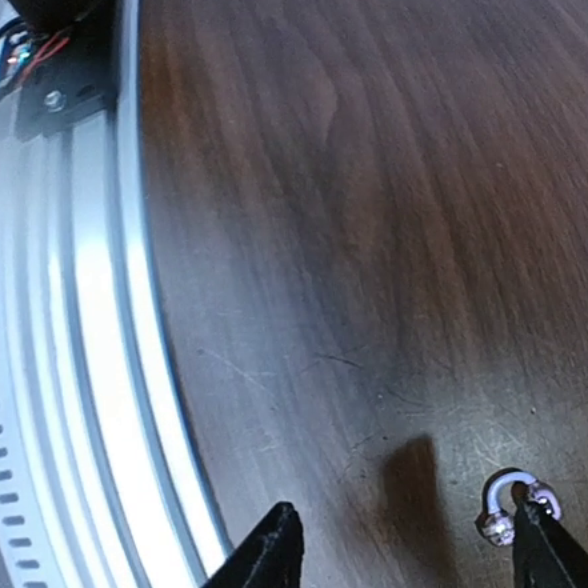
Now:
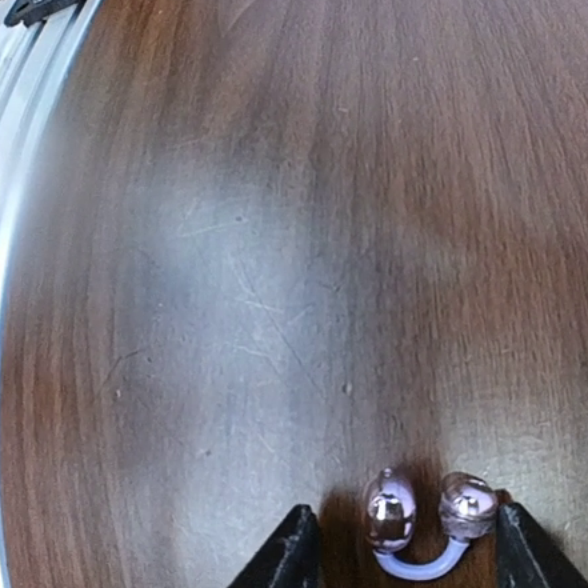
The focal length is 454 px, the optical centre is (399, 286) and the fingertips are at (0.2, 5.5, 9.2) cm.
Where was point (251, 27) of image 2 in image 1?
[346, 140]
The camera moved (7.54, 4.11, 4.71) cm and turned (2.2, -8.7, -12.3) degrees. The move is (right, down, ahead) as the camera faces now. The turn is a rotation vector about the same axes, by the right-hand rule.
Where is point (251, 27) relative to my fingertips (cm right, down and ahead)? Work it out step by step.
In image 1: (346, 140)
Lens distortion: too large to triangulate
Estimated depth ≈ 14.6 cm
Right of the camera ≈ -5.6 cm
Down from the camera ≈ -9.8 cm
Offset = (right, down, depth) − fingertips = (-5.6, -9.8, 14.6) − (0.2, 5.5, 9.2) = (-5.8, -15.3, 5.4) cm
Would the fingertips close on that exact spot? no
